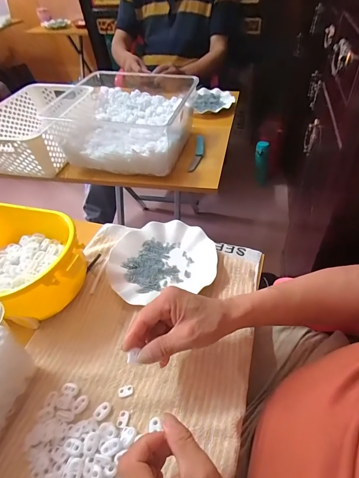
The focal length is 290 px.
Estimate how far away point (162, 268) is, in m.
0.492
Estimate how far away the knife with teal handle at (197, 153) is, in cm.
77.1
